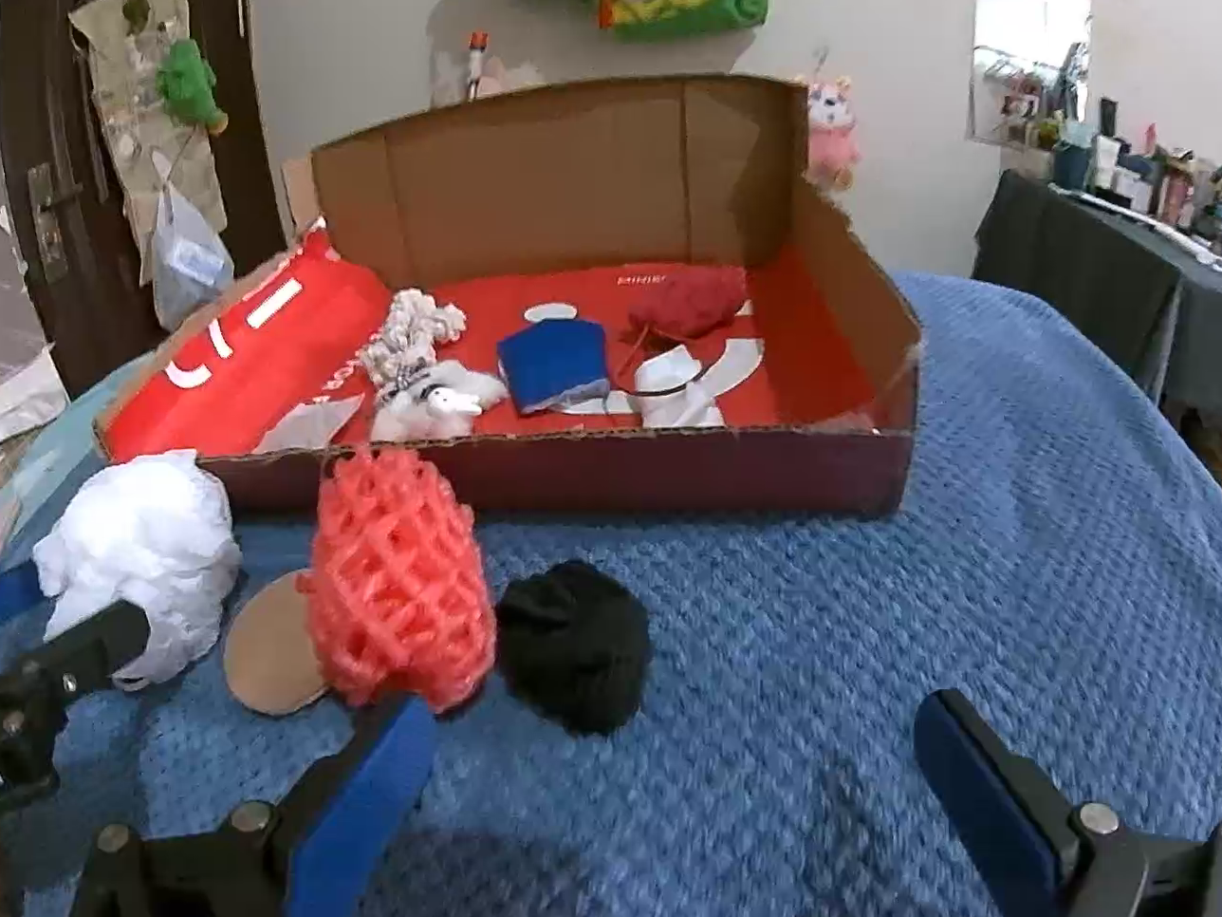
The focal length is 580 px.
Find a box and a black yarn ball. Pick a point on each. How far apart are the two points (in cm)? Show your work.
Box: pixel (615, 171), depth ≈ 33.3 cm
Black yarn ball: pixel (573, 633), depth ≈ 13.6 cm
Offset across the image ≈ 26.1 cm
Depth offset = 33.3 − 13.6 = 19.7 cm
Distance = √(offset across the image² + depth offset²) = √(26.1² + 19.7²) = 32.7 cm
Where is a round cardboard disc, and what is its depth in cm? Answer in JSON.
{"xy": [272, 672], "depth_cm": 14.6}
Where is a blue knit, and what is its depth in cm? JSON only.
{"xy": [736, 895], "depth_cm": 11.0}
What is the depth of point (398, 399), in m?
0.231
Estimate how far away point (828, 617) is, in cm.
16.6
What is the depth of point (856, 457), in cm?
16.8
